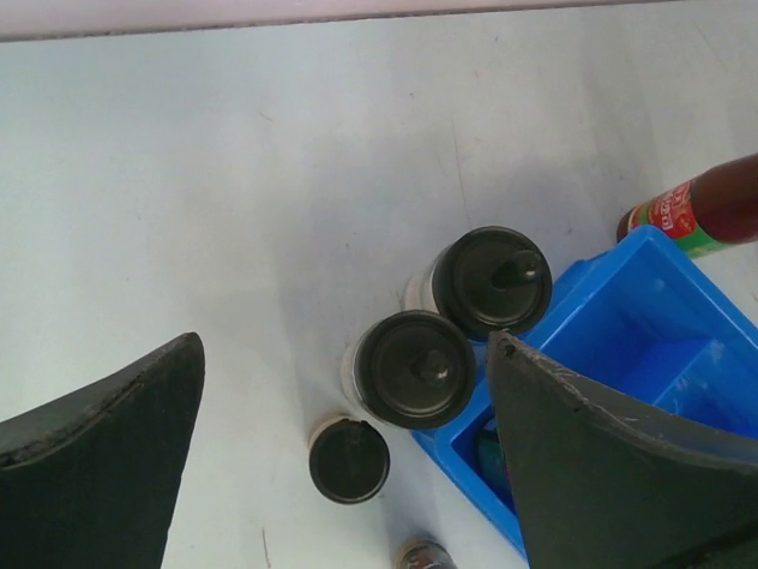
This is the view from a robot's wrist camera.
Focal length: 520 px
- camera range to the blue tray: 0.389 m
- required jaw opening for the black-lidded jar located at [408, 371]: 0.063 m
- the black-lidded jar located at [408, 371] z distance from camera: 0.263 m
